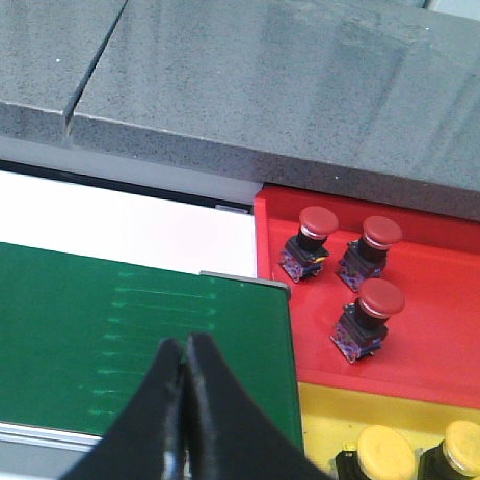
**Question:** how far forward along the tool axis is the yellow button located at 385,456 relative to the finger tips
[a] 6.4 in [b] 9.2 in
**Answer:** [a] 6.4 in

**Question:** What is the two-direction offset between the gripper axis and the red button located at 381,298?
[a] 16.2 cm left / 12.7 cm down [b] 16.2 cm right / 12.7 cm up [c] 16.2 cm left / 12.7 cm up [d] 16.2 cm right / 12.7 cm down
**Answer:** [d] 16.2 cm right / 12.7 cm down

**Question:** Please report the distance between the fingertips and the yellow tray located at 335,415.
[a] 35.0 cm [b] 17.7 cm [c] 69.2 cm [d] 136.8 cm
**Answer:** [a] 35.0 cm

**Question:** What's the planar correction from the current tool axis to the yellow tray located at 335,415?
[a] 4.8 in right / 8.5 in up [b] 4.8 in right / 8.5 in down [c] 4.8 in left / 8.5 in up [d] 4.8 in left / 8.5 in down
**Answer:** [b] 4.8 in right / 8.5 in down

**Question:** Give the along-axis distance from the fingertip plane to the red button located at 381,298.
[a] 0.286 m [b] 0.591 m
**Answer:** [a] 0.286 m

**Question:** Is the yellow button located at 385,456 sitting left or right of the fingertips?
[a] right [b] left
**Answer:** [a] right

